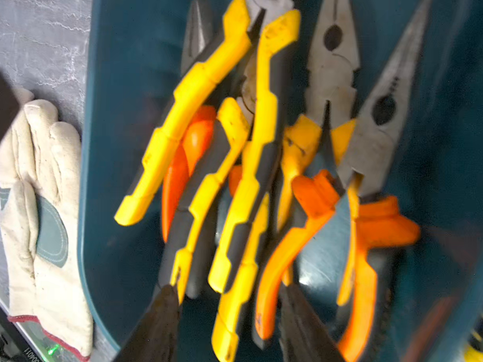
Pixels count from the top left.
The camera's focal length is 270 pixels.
Query: If the pliers at (x=383, y=231) gets towed away from the middle of the image, which side goes first, left or right?
Result: right
Query: If a cursor that belongs on the work glove at (x=36, y=159) sat on the pliers at (x=383, y=231) instead, which way would it be off, left or right?
Result: right
Query: A laser rangefinder at the camera fires one pulse that strikes both the pliers at (x=383, y=231) and the work glove at (x=36, y=159). Does the reflection off the pliers at (x=383, y=231) come back later?
Result: no
